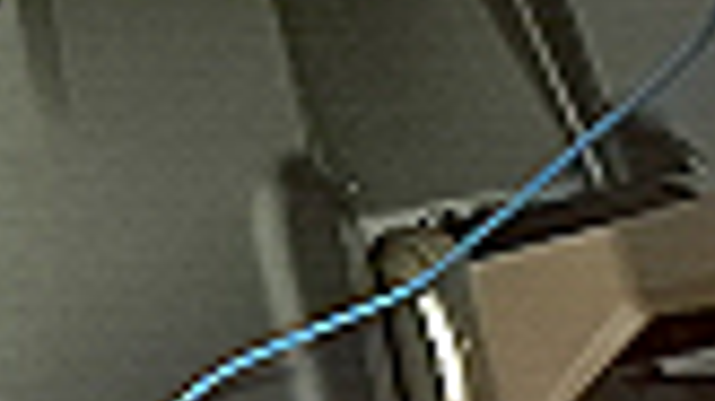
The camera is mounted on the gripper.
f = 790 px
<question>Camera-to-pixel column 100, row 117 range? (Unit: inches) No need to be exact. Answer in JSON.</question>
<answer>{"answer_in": 16}</answer>
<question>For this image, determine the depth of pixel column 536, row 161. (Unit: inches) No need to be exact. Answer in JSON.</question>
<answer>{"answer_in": 20}</answer>
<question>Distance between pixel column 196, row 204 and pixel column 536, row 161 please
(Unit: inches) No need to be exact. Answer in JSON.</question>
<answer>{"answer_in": 9}</answer>
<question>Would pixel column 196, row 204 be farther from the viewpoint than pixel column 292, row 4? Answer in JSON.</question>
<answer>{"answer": false}</answer>
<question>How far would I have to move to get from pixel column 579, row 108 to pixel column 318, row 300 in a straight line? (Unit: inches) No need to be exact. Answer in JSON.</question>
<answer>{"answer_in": 9}</answer>
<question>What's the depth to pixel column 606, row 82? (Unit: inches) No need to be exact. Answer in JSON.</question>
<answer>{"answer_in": 20}</answer>
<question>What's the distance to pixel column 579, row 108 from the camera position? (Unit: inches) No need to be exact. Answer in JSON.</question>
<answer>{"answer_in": 20}</answer>
